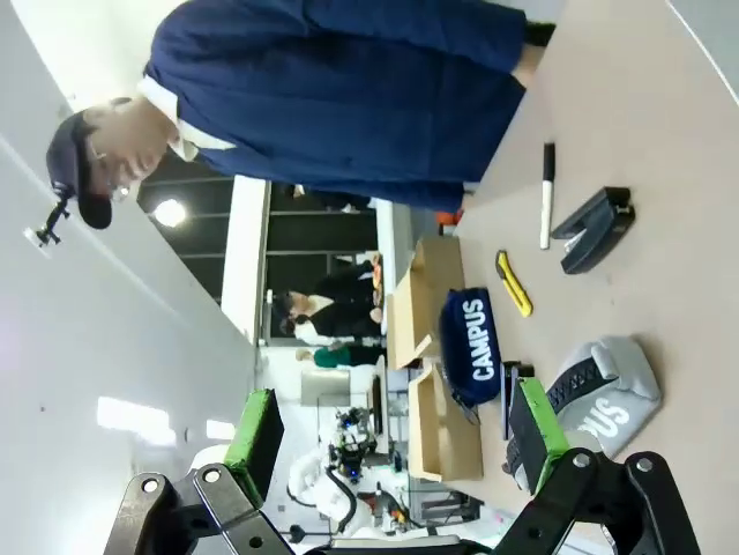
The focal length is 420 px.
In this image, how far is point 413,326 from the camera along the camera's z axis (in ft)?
3.374

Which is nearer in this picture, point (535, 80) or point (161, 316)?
point (535, 80)

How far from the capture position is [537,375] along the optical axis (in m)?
0.547

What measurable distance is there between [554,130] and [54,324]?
92.95 inches

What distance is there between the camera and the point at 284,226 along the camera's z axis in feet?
18.477

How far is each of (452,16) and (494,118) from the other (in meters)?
0.204

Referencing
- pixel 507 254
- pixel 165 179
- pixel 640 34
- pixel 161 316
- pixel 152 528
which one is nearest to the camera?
pixel 152 528

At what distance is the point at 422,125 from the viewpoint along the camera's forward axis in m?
0.663

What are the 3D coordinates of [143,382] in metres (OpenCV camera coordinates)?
(-1.676, 0.714, 2.781)

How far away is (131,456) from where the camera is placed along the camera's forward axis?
2.449m

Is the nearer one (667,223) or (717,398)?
(717,398)

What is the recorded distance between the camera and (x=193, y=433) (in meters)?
3.595

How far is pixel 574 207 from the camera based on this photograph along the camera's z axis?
0.451m

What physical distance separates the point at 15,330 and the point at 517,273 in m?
2.107

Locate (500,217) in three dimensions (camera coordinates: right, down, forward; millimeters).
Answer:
(224, -115, 685)

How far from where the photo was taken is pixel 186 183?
517.1cm

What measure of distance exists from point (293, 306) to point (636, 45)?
2.547 meters

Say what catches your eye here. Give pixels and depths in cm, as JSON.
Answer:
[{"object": "navy pouch", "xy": [472, 345], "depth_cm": 71.3}]
